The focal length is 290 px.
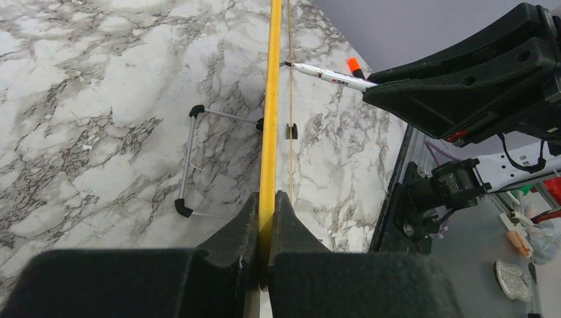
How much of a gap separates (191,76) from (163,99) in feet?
0.208

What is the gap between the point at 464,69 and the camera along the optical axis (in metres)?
0.233

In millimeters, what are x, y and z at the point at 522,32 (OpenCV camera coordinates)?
(169, -92, 201)

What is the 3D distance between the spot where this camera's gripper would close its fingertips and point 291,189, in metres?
0.298

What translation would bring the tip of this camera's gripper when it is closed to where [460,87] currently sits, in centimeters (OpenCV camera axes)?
(14.0, -7.5, 6.4)

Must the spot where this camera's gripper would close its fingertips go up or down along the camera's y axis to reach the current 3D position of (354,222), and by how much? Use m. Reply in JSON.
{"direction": "down", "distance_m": 0.086}

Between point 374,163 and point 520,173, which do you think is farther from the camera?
point 374,163

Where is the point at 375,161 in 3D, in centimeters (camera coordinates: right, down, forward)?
(19.5, -0.1, 60.5)

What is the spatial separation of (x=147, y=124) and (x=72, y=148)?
0.084 metres

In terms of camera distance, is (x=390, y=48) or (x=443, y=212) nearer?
(x=443, y=212)

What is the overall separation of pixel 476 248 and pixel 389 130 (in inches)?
14.46

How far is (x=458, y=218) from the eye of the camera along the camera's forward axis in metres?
0.712

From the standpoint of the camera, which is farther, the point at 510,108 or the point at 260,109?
the point at 260,109

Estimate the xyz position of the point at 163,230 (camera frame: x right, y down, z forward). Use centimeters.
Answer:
(-13.4, 7.6, 31.8)

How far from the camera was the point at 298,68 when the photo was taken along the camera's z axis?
25.4 centimetres

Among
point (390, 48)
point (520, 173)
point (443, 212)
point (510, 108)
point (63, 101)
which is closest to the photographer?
point (510, 108)

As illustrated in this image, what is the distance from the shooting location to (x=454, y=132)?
250mm

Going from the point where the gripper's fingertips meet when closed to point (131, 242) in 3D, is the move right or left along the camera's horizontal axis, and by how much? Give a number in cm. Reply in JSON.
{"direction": "left", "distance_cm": 15.0}

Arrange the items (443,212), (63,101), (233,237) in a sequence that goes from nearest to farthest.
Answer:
1. (233,237)
2. (63,101)
3. (443,212)

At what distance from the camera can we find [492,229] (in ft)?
2.613

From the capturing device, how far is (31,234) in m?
0.254

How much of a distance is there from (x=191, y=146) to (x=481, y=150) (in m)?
0.786

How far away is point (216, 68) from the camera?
0.452 m

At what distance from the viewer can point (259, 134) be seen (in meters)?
0.451

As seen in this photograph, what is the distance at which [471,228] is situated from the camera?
73.0 centimetres

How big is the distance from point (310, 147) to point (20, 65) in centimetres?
39.4

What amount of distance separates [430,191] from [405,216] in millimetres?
69
